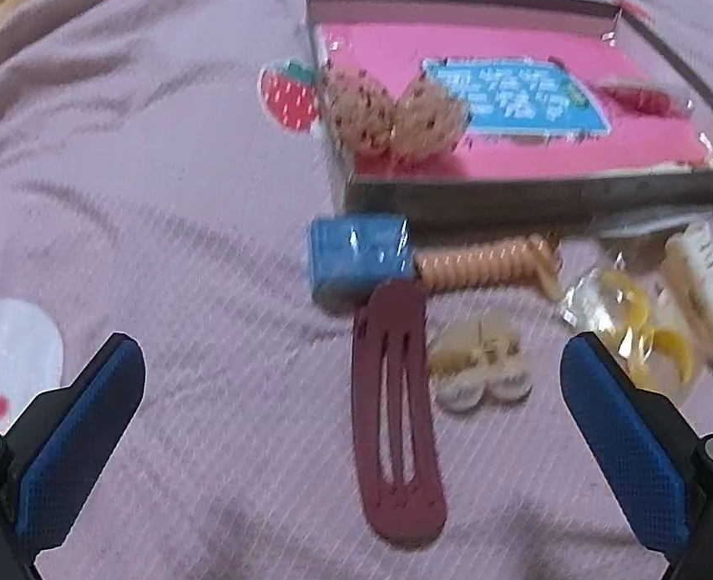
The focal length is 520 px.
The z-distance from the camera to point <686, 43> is 0.42 m.
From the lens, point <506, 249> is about 0.23 m away.
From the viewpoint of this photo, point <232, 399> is 0.20 m away.
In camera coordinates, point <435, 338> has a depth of 0.22 m.
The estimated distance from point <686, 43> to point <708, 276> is 0.37 m.
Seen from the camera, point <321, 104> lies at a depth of 0.26 m.
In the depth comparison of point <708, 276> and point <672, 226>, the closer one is point <708, 276>.
